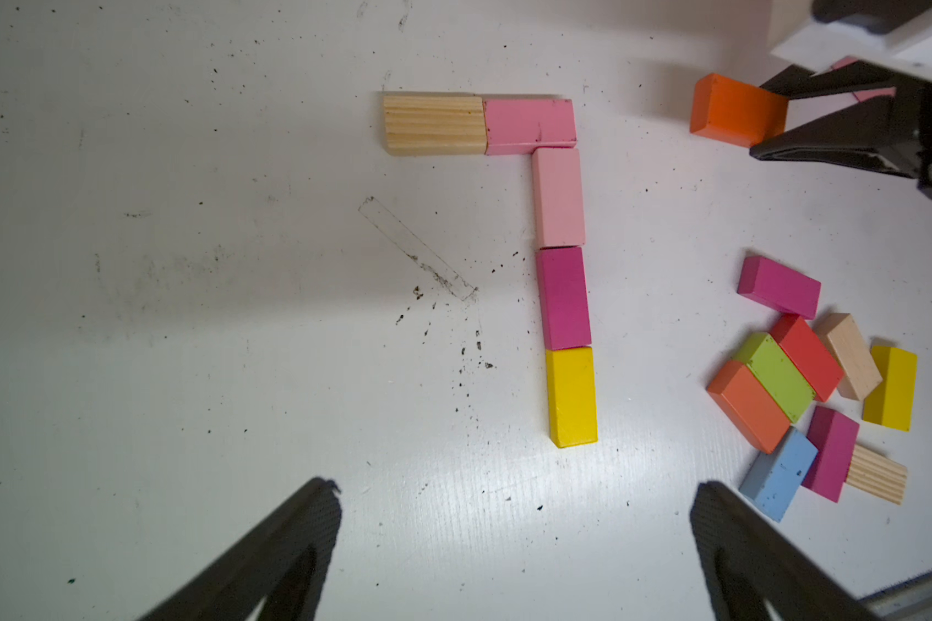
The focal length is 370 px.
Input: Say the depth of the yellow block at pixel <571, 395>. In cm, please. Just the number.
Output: 23.6
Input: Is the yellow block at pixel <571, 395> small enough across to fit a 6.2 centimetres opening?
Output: yes
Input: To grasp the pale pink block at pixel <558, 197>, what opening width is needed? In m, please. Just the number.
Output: 0.033
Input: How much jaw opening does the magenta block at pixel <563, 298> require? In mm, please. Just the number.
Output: 31
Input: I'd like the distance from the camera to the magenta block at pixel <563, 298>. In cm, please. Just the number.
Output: 23.8
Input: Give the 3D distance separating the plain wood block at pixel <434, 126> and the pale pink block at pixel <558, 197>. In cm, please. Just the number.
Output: 8.7
